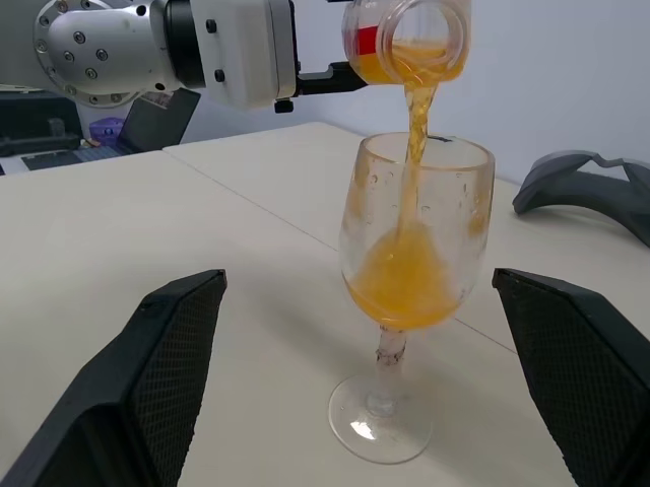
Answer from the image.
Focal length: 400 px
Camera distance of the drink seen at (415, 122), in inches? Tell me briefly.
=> In camera coordinates, the drink seen at (415, 122) has a depth of 7.1 inches.
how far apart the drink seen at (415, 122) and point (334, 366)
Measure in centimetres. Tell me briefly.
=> distance from the drink seen at (415, 122) to point (334, 366) is roughly 18.3 centimetres
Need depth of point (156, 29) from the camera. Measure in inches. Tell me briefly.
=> In camera coordinates, point (156, 29) has a depth of 8.4 inches.
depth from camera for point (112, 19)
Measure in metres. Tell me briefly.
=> The camera sees point (112, 19) at a depth of 0.211 metres.
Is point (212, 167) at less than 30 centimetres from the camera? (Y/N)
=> N
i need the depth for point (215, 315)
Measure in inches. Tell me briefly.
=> Point (215, 315) is at a depth of 3.7 inches.
